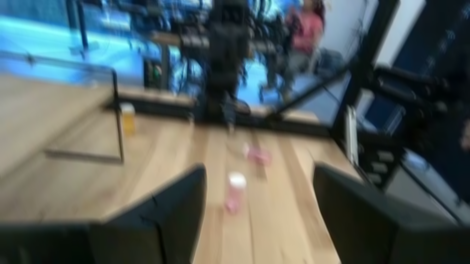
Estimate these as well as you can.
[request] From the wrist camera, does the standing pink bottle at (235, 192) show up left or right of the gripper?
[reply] Left.
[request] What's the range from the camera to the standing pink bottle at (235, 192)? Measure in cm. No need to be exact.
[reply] Approx. 38 centimetres.
